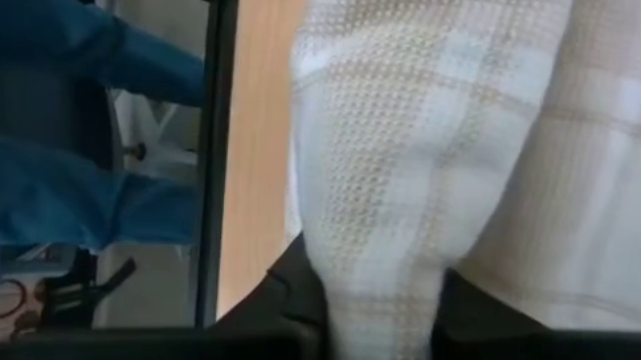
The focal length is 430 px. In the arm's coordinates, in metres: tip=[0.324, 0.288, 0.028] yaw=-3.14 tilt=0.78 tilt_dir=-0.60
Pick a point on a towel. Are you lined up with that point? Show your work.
Towel: at (380, 303)
Spot straight below the gripper: (398, 224)
Gap right in the picture: about 0.027 m, after correcting for the viewing angle (in raw pixels, the point is left of the landing spot)
Gap up in the picture: about -0.006 m
Picture right, in the arm's axes = (cos(yaw), sin(yaw)) = (cos(-3.14), sin(-3.14)) = (-1.000, -0.002)
Picture up, in the arm's axes = (-sin(yaw), cos(yaw)) = (0.002, -1.000)
Move = gap right * picture right + gap up * picture up = 0.027 * (-1.000, -0.002) + (-0.006) * (0.002, -1.000) = (-0.027, 0.006) m
Goal = tip + move = (0.324, 0.288) + (-0.027, 0.006) = (0.297, 0.294) m
Distance to move = sqrt((-0.027)^2 + 0.006^2) = 0.028 m
Lined up (within 0.02 m)? 0.028 >= 0.02, so no
